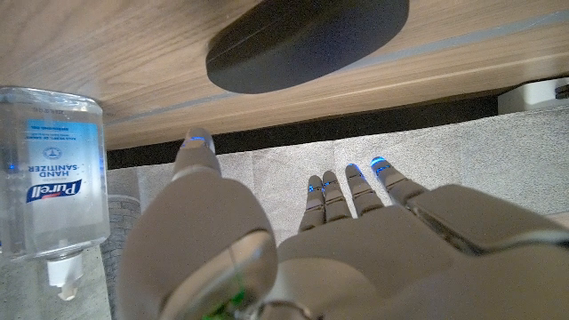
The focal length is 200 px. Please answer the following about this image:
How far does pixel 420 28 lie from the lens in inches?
6.78

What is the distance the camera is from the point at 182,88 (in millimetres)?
260

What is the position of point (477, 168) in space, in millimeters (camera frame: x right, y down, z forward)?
(345, -2, 354)

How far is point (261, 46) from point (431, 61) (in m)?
0.218

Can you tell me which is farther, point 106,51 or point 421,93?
point 421,93

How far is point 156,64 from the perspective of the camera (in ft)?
0.655

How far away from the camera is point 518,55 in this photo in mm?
233

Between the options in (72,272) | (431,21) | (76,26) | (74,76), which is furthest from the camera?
(72,272)

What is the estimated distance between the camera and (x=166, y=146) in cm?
67.9

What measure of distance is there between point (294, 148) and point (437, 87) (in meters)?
0.286

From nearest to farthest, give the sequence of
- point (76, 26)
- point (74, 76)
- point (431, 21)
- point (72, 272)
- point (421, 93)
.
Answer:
point (76, 26) < point (431, 21) < point (74, 76) < point (72, 272) < point (421, 93)

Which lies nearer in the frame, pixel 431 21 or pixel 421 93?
pixel 431 21

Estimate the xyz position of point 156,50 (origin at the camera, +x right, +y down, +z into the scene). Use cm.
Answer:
(-11.6, -9.9, 17.6)

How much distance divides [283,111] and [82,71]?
0.283 m

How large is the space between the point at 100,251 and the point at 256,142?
29.27 inches

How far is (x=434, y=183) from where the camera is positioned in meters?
0.379

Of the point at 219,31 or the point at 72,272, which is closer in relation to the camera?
the point at 219,31

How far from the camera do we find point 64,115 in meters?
0.250

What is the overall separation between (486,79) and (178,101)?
1.563ft

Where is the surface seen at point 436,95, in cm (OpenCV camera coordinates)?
(28.1, -12.7, 36.6)

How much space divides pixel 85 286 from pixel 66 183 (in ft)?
2.883

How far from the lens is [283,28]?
12.5cm

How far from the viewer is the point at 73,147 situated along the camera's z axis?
253 mm
